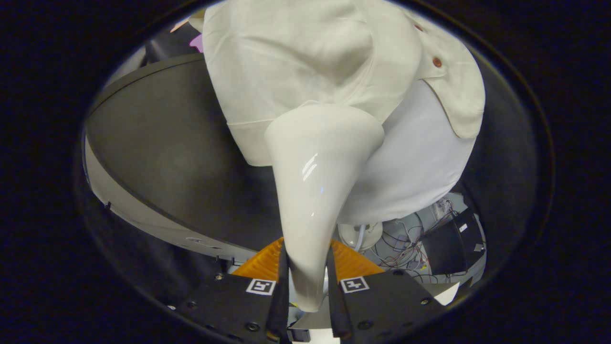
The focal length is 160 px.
Distance of the smooth white form at <420, 162> relative to the pale shirt at <296, 62>? about 0.228m
Depth estimate for the spot at <274, 263>, please. about 0.095m
I'm wondering how far the spot at <368, 267> is from the spot at <428, 195>. about 0.250m
What depth would a depth sensor at the camera report for the pale shirt at <296, 62>? about 0.099m
